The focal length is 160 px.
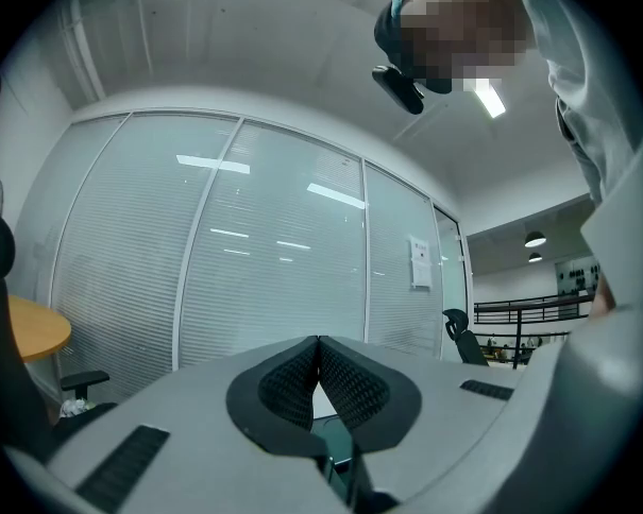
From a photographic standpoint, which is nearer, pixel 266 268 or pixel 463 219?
pixel 266 268

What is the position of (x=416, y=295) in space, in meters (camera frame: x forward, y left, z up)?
(1.369, -0.891, -0.363)

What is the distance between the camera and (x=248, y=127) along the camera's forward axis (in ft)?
3.364

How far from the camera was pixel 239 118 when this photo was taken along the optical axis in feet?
3.261

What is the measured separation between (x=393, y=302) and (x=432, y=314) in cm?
64.5

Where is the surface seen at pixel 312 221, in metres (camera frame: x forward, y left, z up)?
(1.072, 0.057, 0.242)

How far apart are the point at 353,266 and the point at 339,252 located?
143mm

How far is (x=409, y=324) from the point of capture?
4.144 ft

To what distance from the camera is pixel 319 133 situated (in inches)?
51.82

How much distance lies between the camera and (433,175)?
218.5cm

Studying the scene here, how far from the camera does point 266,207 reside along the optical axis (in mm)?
959

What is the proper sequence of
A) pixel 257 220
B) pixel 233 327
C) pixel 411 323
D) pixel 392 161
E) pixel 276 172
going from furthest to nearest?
pixel 392 161 > pixel 411 323 > pixel 276 172 > pixel 257 220 > pixel 233 327

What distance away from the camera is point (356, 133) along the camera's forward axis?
5.122 feet

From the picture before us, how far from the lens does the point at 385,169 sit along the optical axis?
5.083ft

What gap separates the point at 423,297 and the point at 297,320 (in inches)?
49.81

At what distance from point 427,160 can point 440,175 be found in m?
0.390

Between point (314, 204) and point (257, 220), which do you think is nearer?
point (257, 220)

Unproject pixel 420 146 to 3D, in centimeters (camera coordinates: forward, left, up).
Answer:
(221.7, -171.4, 192.8)

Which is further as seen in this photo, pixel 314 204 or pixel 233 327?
pixel 314 204

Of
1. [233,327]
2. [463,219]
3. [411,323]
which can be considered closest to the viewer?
[233,327]

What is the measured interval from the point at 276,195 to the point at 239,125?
2.411 ft

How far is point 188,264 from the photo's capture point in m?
0.716

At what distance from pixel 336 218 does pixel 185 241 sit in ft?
3.219
